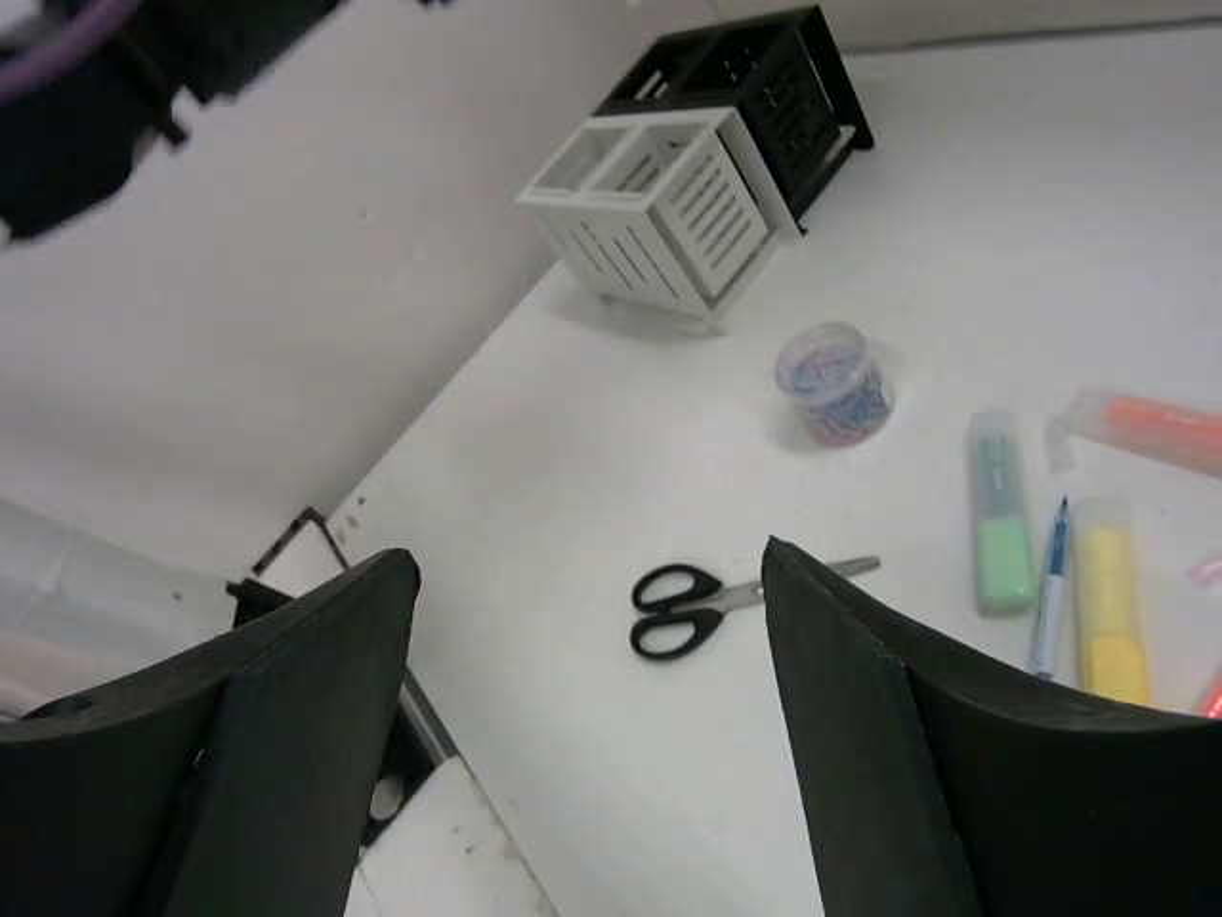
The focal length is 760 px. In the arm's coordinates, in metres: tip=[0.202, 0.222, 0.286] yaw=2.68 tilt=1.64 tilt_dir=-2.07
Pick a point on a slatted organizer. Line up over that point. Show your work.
Slatted organizer: pixel (659, 209)
Going straight down, the gripper lands at: (948, 888)
Error right in the picture ≈ -0.039 m
Error up in the picture ≈ 0.411 m
Picture right, in the arm's axes = (cos(yaw), sin(yaw)) = (cos(2.68), sin(2.68)) = (-0.895, 0.445)
Picture up, in the arm's axes = (-sin(yaw), cos(yaw)) = (-0.445, -0.895)
Move = error right × picture right + error up × picture up = -0.039 × (-0.895, 0.445) + 0.411 × (-0.445, -0.895) = (-0.148, -0.385) m
Goal = tip + move = (0.202, 0.222) + (-0.148, -0.385) = (0.054, -0.163) m
Distance to move = √((-0.148)² + (-0.385)²) = 0.412 m
Already lined up (within 0.02 m)? 0.412 ≥ 0.02, so no
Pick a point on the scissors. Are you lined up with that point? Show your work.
Scissors: pixel (701, 606)
Going straight down, the gripper lands at: (948, 888)
Error right in the picture ≈ -0.095 m
Error up in the picture ≈ 0.168 m
Picture right, in the arm's axes = (cos(yaw), sin(yaw)) = (cos(2.68), sin(2.68)) = (-0.895, 0.445)
Picture up, in the arm's axes = (-sin(yaw), cos(yaw)) = (-0.445, -0.895)
Move = error right × picture right + error up × picture up = -0.095 × (-0.895, 0.445) + 0.168 × (-0.445, -0.895) = (0.010, -0.193) m
Goal = tip + move = (0.202, 0.222) + (0.010, -0.193) = (0.212, 0.029) m
Distance to move = √(0.010² + (-0.193)²) = 0.193 m
Lined up (within 0.02 m)? 0.193 ≥ 0.02, so no
